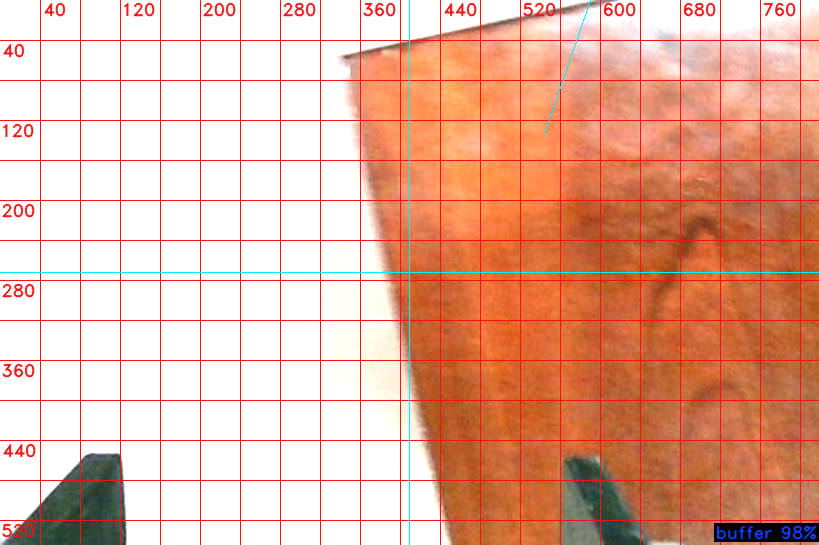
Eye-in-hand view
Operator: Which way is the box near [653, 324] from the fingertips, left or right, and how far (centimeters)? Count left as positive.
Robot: -14.5
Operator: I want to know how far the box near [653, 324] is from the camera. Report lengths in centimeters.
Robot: 37.6
